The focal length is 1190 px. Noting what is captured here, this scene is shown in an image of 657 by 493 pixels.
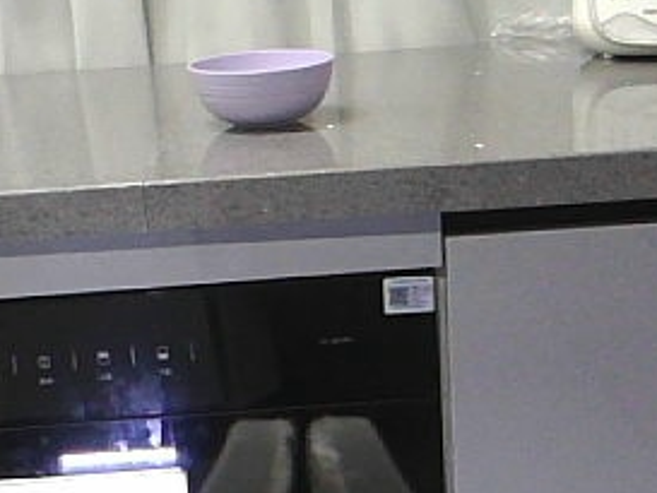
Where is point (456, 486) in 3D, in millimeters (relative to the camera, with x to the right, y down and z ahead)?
(105, 198, 1002)

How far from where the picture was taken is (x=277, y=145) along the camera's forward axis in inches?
39.44

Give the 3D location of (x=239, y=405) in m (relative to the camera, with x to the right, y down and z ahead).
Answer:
(-0.072, 0.128, 0.974)

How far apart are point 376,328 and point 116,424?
21.7 centimetres

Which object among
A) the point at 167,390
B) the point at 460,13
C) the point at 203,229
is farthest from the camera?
the point at 460,13

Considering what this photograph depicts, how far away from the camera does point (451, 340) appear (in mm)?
961

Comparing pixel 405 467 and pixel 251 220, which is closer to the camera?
pixel 251 220

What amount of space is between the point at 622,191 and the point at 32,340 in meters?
0.463

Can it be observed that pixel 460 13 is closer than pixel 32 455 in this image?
No

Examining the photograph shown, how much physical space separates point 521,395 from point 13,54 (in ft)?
2.708

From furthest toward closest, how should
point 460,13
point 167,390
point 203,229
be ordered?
1. point 460,13
2. point 167,390
3. point 203,229

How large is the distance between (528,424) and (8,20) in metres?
0.846

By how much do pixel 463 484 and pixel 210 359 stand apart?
234 mm

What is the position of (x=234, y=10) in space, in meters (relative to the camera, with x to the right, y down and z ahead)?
(-0.118, -0.298, 1.506)

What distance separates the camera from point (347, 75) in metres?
1.330

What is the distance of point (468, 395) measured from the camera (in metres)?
0.976

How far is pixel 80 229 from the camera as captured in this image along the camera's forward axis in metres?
0.890

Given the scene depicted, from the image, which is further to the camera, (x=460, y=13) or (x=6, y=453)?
(x=460, y=13)

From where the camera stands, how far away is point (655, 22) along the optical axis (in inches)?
49.45

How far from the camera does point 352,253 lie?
0.937m

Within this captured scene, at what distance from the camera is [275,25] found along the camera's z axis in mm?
1510

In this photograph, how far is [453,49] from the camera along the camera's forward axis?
1487 millimetres

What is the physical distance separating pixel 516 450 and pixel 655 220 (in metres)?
0.220
